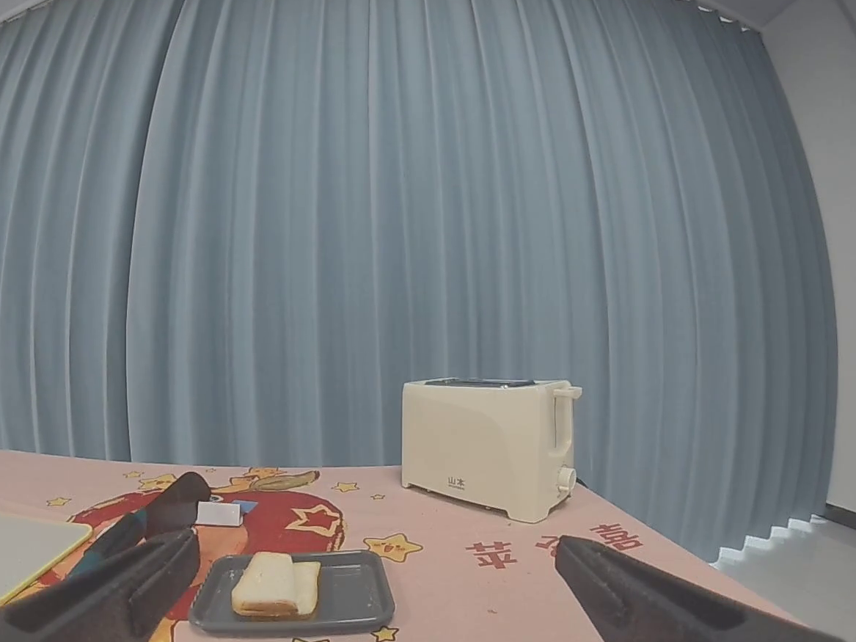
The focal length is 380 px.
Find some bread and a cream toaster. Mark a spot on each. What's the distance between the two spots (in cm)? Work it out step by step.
Bread: at (275, 589), depth ≈ 25.9 cm
Cream toaster: at (491, 444), depth ≈ 44.0 cm
Gap across the image ≈ 22.5 cm
Depth gap = 44.0 - 25.9 = 18.1 cm
Distance = √(gap across the image² + depth gap²) = √(22.5² + 18.1²) = 28.9 cm
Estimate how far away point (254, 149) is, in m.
1.131
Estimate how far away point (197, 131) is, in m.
1.118
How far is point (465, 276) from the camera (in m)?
1.159
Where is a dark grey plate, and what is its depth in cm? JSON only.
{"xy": [353, 593], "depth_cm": 28.6}
